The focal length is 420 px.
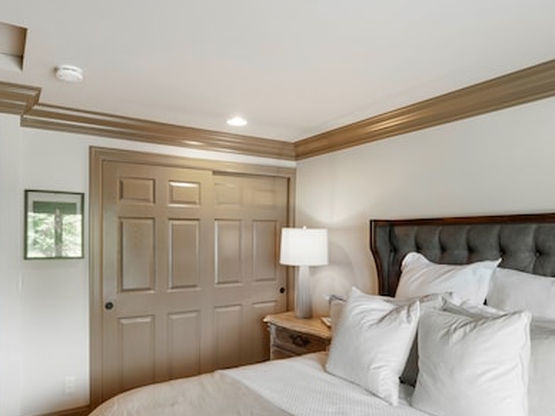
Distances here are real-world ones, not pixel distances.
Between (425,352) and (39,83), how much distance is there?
2.44 m

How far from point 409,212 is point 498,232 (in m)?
0.66

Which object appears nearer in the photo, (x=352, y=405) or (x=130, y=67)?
(x=352, y=405)

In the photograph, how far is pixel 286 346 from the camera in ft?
10.2

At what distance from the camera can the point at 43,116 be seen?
2.77m

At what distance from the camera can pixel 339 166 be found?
3.48 metres

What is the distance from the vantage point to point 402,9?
1.67 metres

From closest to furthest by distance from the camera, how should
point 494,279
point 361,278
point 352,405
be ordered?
point 352,405
point 494,279
point 361,278

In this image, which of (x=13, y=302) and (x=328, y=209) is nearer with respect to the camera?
(x=13, y=302)

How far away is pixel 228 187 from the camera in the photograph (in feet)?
12.0

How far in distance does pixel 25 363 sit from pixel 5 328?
433mm

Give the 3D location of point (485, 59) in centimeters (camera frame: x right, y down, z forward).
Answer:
(100, -71, 212)

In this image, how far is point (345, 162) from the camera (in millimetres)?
3422

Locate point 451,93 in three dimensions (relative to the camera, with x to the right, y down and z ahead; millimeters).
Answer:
(1024, -671, 2581)

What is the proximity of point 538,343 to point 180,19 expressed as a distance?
6.02ft

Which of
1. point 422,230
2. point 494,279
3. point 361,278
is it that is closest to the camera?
point 494,279

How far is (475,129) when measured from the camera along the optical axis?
101 inches

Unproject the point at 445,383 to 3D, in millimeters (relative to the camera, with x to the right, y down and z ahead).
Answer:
(615, 649, 1532)

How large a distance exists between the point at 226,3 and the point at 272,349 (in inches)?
98.7

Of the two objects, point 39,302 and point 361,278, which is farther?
point 361,278

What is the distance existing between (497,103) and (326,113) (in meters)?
1.05

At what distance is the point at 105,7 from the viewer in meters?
1.62

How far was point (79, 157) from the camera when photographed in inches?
116
